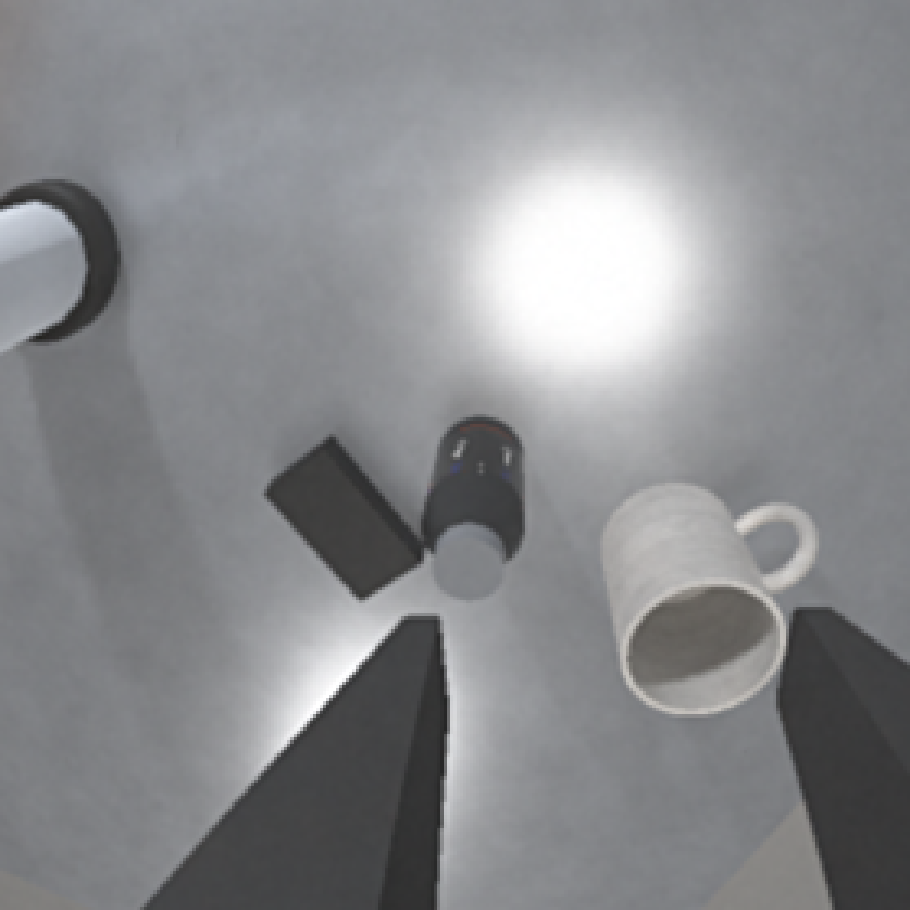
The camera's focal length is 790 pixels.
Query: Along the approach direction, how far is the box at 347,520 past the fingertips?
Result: 11.9 inches
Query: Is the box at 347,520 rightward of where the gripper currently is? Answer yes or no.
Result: no
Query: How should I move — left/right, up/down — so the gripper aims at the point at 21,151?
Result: 11.4 inches left, 3.5 inches up
